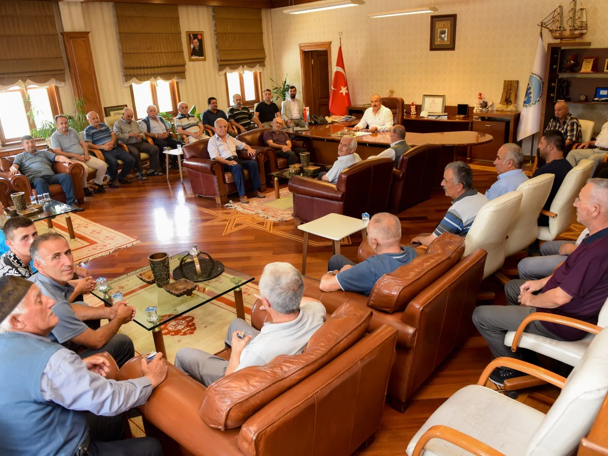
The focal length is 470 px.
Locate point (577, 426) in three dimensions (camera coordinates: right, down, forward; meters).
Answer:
(0.79, 0.58, 1.35)

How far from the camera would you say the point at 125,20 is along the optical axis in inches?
341

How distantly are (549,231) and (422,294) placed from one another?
7.02 ft

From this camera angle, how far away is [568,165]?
157 inches

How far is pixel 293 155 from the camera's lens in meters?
7.46

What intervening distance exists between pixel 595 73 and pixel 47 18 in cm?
844

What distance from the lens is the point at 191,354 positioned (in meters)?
2.44

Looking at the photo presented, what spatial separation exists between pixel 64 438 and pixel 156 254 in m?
1.70

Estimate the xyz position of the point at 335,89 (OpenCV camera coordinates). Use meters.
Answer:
(0.67, -2.94, 9.95)

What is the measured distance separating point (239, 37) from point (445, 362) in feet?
30.7

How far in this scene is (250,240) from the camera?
5236 millimetres

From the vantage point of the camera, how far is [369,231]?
9.15 feet

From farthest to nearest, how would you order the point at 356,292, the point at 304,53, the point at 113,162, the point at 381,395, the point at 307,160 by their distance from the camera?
1. the point at 304,53
2. the point at 113,162
3. the point at 307,160
4. the point at 356,292
5. the point at 381,395

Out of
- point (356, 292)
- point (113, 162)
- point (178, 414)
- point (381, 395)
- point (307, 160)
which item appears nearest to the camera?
point (178, 414)

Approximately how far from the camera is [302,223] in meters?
5.51

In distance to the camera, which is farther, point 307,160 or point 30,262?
point 307,160

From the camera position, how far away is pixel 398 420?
259 centimetres

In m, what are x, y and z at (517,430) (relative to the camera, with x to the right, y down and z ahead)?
(0.85, 0.80, 1.85)

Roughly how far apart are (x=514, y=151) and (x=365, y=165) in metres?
1.46

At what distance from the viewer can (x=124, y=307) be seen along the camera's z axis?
2835 mm

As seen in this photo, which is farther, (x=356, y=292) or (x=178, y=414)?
(x=356, y=292)

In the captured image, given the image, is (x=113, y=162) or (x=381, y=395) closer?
(x=381, y=395)

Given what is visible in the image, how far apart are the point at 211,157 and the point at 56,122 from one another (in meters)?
2.45
